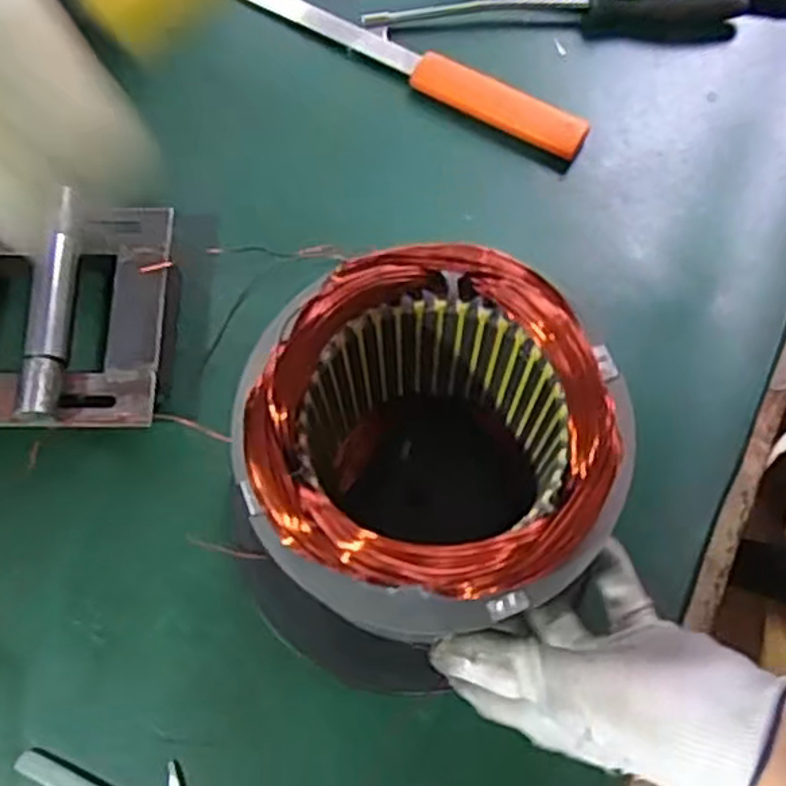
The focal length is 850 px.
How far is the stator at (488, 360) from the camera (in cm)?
38.2
